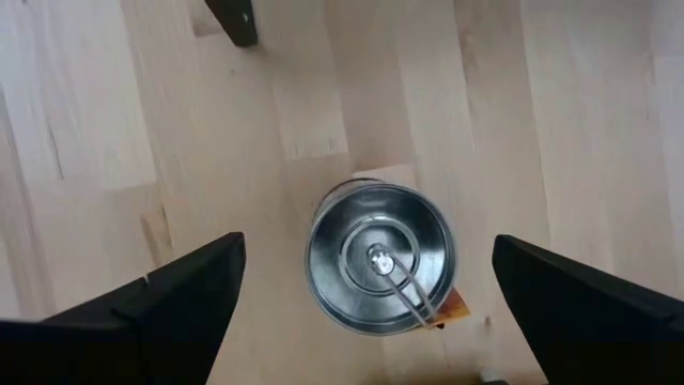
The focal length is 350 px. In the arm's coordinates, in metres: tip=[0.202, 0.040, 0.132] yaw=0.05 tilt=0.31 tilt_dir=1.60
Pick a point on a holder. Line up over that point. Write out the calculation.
Holder: pixel (379, 262)
Where the gripper would land: (362, 225)
Error right in the image ≈ 0.008 m
Error up in the image ≈ -0.017 m
Image right, in the arm's axes = (cos(yaw), sin(yaw)) = (cos(0.05), sin(0.05)) = (0.999, 0.050)
Image up, in the arm's axes = (-sin(yaw), cos(yaw)) = (-0.050, 0.999)
Move = error right × image right + error up × image up = 0.008 × (0.999, 0.050) + (-0.017) × (-0.050, 0.999) = (0.009, -0.017) m
Target = tip + move = (0.202, 0.040) + (0.009, -0.017) = (0.211, 0.023) m
Distance to move = √(0.009² + (-0.017)²) = 0.019 m
Lined up before moving (within 0.02 m)? 0.019 < 0.02, so yes
